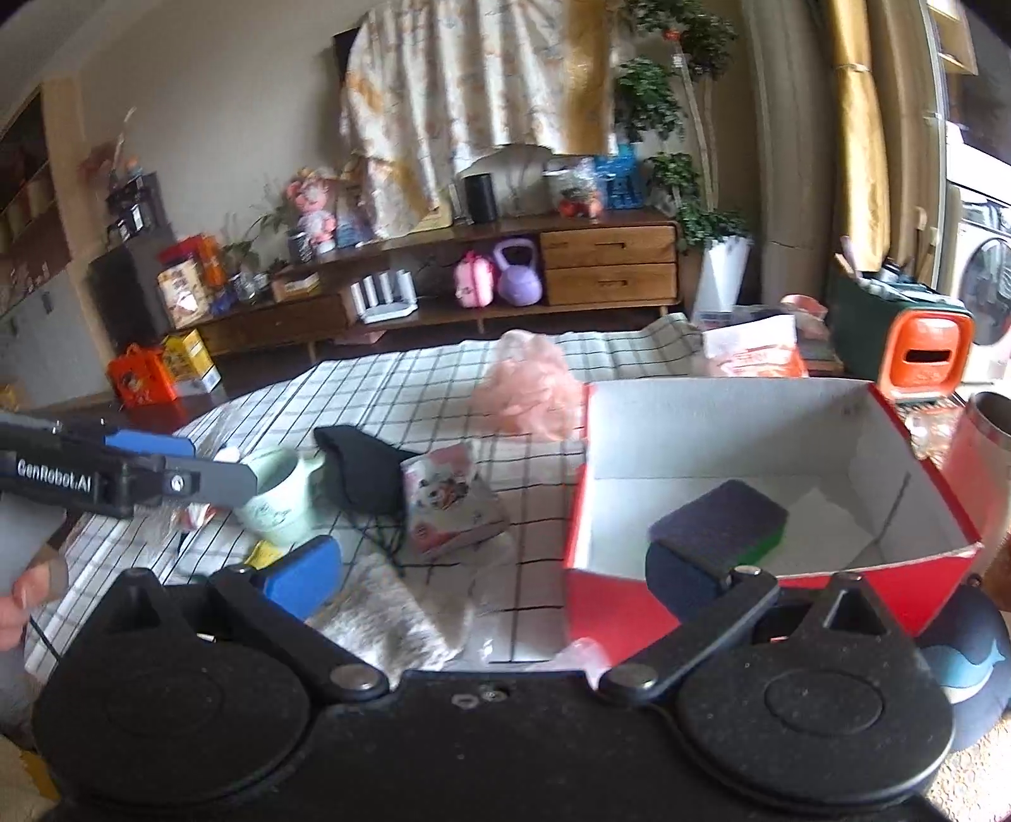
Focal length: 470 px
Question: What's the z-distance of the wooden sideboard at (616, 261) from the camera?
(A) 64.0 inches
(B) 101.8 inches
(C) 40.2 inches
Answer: A

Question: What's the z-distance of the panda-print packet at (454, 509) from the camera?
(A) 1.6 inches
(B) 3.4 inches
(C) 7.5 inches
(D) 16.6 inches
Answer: D

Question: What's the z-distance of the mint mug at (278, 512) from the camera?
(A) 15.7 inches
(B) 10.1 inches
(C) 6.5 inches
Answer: A

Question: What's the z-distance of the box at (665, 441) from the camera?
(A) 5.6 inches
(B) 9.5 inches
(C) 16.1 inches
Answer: C

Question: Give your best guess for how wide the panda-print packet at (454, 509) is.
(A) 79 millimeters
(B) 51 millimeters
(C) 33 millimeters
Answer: A

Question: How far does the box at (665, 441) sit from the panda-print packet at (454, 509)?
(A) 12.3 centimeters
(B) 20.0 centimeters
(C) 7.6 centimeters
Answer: B

